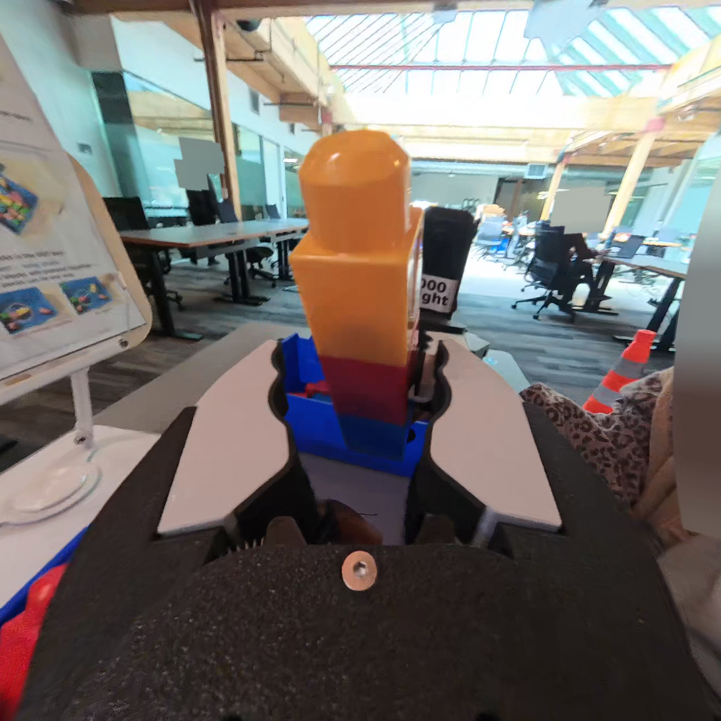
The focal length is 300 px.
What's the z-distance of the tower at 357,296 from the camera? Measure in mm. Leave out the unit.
87
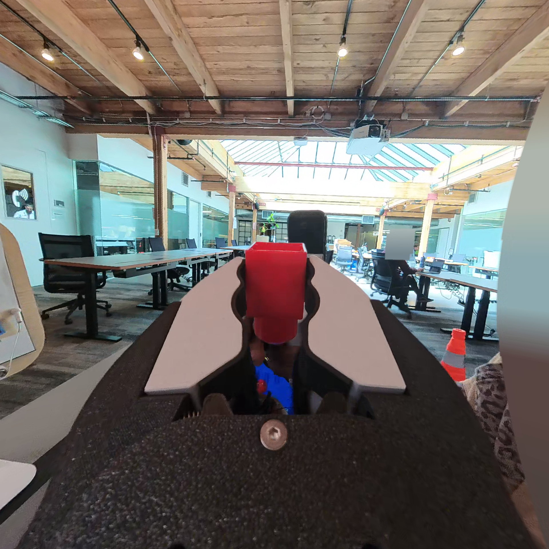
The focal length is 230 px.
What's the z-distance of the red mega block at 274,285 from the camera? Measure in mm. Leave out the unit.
121
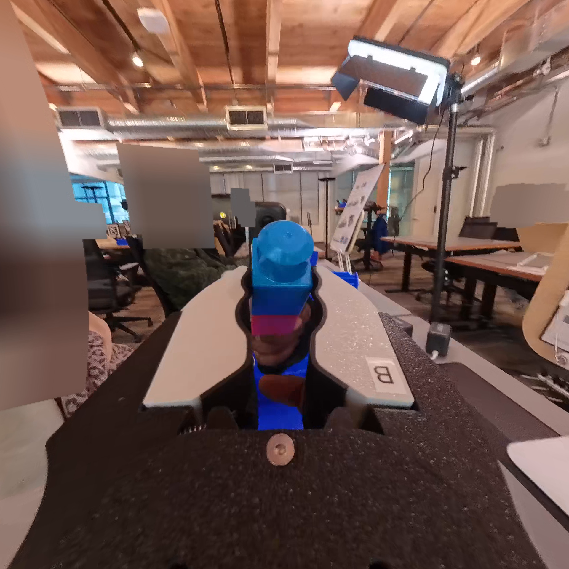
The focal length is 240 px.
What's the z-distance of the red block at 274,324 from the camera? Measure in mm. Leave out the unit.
147
